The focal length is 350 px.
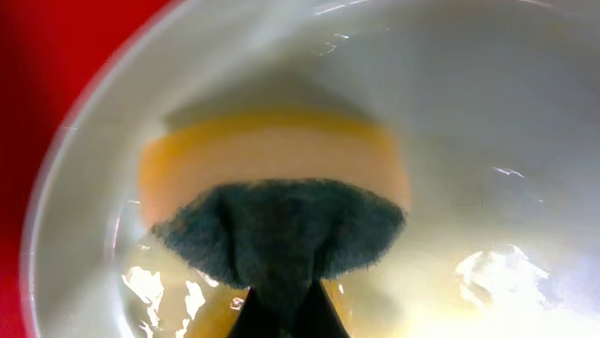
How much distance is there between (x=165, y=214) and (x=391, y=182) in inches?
2.29

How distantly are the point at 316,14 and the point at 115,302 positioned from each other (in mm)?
94

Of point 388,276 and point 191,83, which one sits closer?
point 191,83

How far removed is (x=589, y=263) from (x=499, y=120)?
52 millimetres

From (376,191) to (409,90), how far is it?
2.6 centimetres

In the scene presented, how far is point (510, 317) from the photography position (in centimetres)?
10.4

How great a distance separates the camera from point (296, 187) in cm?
8.6

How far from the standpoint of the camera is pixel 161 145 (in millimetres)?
86

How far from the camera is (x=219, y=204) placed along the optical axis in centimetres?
8.7

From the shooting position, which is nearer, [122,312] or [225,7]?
[225,7]

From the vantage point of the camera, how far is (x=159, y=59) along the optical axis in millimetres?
77

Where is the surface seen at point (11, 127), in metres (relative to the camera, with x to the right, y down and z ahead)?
(-0.072, -0.010, 0.085)

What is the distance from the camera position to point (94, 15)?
7.7 centimetres

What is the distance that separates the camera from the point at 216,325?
9.6 centimetres

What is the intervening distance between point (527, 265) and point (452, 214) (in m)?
0.027

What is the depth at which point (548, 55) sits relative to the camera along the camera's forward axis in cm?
7.8

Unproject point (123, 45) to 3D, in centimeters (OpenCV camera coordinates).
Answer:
(-3.9, -2.8, 7.7)

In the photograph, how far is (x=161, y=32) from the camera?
0.247 ft

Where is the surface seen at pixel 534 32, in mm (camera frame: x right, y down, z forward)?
(51, -30, 77)

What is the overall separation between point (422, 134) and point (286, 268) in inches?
1.84
